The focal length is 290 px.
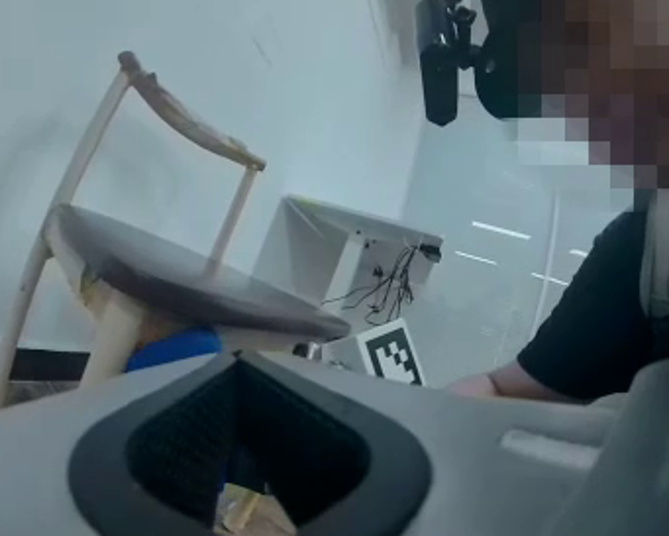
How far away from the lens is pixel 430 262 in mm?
1304

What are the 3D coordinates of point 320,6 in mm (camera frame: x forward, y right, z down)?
(1005, 26, -1101)

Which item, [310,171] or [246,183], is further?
[310,171]

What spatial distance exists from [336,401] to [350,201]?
6.152 ft

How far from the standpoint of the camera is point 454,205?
89.60 inches

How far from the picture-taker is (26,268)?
11.09 inches

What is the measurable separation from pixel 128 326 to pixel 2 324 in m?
0.513

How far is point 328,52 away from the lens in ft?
3.846

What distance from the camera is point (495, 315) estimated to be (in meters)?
2.109

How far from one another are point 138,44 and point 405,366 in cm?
71.5

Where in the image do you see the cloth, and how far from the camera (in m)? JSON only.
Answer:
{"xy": [177, 348], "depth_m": 0.182}

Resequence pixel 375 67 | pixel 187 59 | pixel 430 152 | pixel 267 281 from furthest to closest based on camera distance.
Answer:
pixel 430 152
pixel 375 67
pixel 267 281
pixel 187 59

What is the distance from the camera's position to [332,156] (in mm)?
1498

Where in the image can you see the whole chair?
(181, 271)

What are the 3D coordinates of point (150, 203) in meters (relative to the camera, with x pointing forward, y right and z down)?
(0.594, -0.429, -0.147)

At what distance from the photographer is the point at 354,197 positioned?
76.47 inches

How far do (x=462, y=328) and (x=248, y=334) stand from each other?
2.150 metres

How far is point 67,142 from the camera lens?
1.178 ft

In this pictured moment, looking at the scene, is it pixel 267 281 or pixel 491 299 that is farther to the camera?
pixel 491 299
